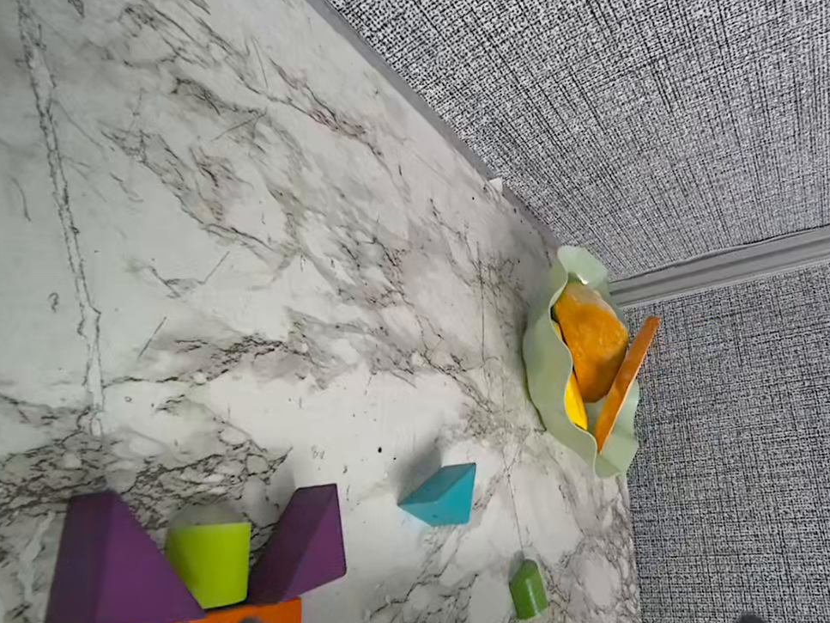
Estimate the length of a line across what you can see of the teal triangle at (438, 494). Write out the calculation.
True size ≈ 4.1 cm
Edges: (409, 494), (473, 494)
Apparent size = 473 - 409 = 64 px
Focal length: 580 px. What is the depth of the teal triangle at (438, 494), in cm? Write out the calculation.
Distance = focal length * true size / apparent size = 580 * 4.1 / 64 = 37.2 cm
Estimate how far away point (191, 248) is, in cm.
26.4
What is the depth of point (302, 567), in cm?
25.2
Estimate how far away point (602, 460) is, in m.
0.575
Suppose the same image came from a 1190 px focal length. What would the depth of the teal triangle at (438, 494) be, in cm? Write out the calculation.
Distance = focal length * true size / apparent size = 1190 * 4.1 / 64 = 76.2 cm
